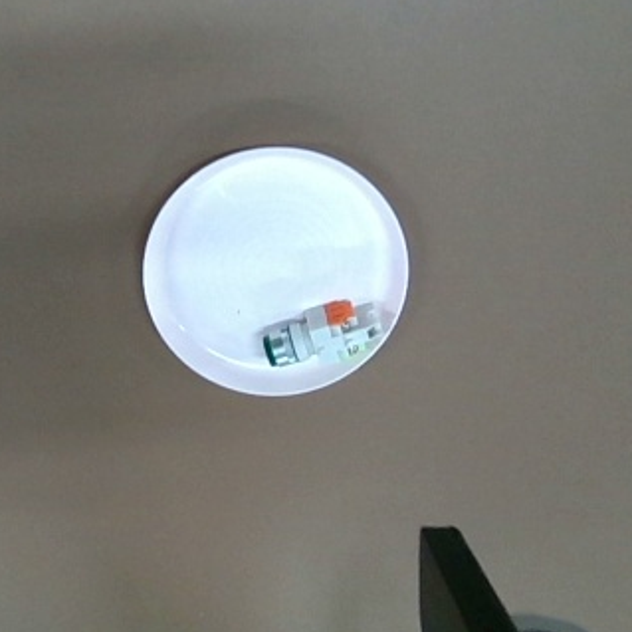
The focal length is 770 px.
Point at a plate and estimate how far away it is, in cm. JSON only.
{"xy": [240, 254], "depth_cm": 54.4}
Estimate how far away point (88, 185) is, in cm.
53.2
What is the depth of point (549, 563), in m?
0.637
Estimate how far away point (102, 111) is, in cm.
51.5
